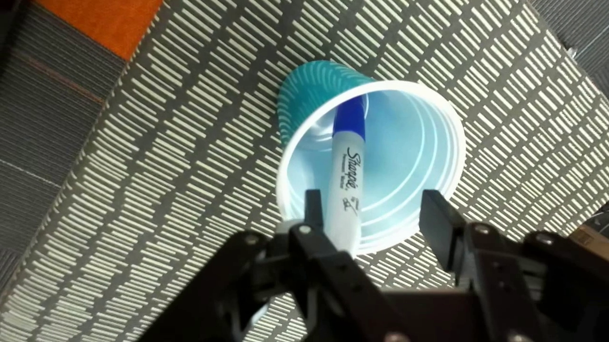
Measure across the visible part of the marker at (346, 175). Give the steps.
Real span ≈ 1.8 cm
Endpoints: (331, 175), (363, 177)
Span in pixels = sqrt((363 - 331)^2 + (177 - 175)^2) = 32 px
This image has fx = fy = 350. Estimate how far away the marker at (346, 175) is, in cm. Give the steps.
Distance from the camera = focal length * real span / span in pixels = 350 * 1.8 / 32 = 19.7 cm
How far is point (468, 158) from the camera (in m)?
0.322
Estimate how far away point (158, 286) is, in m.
0.322
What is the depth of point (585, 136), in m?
0.337
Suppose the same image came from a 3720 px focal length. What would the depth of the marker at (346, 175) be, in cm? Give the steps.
Distance from the camera = focal length * real span / span in pixels = 3720 * 1.8 / 32 = 209.2 cm
